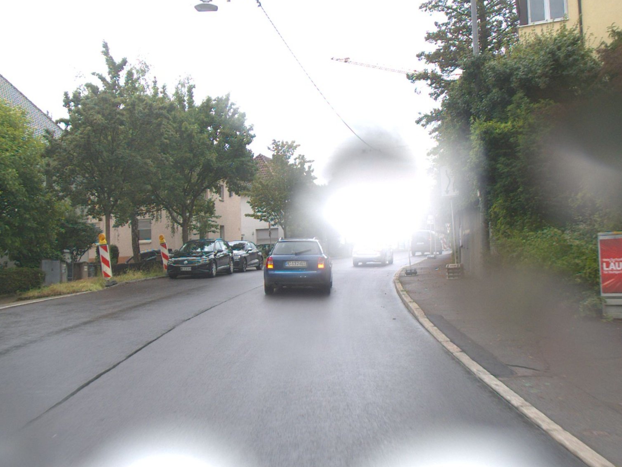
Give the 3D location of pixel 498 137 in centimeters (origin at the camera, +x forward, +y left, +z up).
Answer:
(1463, -408, 199)

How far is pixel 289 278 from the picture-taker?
53.5 feet

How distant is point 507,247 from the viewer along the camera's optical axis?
48.3 ft

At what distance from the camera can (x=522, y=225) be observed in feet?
47.3

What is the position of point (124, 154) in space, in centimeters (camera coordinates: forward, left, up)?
(2312, 649, 260)

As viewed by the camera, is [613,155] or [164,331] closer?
[164,331]

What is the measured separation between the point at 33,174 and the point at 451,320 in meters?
17.9

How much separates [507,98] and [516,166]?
2261 mm

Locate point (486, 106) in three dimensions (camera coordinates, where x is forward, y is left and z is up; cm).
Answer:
(1614, -424, 291)

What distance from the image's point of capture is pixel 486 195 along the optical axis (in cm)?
1635

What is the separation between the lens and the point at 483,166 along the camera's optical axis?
50.8 feet

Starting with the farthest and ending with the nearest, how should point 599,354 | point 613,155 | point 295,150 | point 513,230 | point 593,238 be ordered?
point 295,150 > point 513,230 > point 593,238 > point 613,155 > point 599,354

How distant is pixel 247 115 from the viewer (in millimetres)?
32385

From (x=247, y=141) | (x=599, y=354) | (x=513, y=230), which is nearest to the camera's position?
(x=599, y=354)

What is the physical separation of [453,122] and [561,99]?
5.24m

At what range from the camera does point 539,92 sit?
1585 cm

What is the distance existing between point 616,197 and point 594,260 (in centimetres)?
141

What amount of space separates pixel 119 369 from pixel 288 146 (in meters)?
41.5

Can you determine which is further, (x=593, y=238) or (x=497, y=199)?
(x=497, y=199)

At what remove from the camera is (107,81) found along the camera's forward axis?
25.0 m

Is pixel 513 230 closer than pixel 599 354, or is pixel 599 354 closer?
pixel 599 354

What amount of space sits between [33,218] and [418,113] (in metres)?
24.3

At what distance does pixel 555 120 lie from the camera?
38.8 feet
